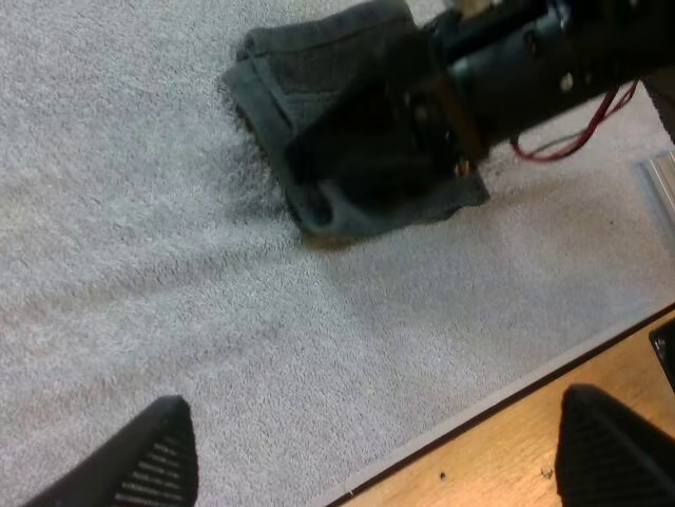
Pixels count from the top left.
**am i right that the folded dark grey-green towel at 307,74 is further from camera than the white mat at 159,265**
yes

